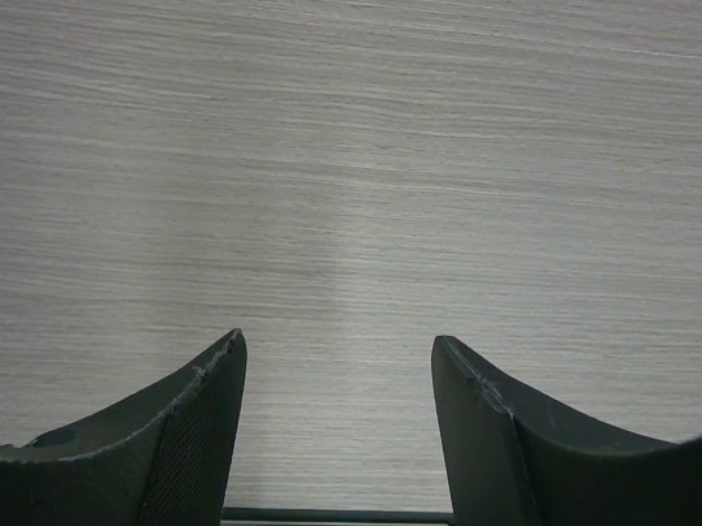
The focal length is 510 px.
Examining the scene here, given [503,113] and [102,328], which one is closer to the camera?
[102,328]

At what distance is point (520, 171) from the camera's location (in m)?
0.35

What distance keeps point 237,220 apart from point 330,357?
0.354ft

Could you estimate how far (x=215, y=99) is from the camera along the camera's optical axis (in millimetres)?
328

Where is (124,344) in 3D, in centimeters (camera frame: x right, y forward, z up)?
(-14.5, 32.5, -5.2)

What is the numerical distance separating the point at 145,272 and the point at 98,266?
0.03 m

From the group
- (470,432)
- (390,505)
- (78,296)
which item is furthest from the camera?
(390,505)

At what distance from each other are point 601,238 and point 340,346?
196 mm

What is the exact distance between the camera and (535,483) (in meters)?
0.07

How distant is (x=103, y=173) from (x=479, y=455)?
30.2 centimetres

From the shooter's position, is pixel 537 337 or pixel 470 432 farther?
pixel 537 337

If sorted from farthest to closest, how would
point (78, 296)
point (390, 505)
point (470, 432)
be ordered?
1. point (390, 505)
2. point (78, 296)
3. point (470, 432)

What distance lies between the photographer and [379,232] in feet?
1.12

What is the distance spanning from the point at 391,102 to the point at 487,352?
180mm

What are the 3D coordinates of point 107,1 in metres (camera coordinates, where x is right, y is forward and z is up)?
(-0.151, 0.320, 0.161)

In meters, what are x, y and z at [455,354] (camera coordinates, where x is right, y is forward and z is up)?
(0.026, 0.125, -0.023)

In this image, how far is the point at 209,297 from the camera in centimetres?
33.0

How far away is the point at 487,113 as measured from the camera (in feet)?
1.13

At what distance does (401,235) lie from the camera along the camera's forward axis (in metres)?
0.34

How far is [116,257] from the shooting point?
12.75 inches

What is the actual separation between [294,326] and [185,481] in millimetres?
245

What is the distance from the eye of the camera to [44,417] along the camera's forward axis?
1.055 feet
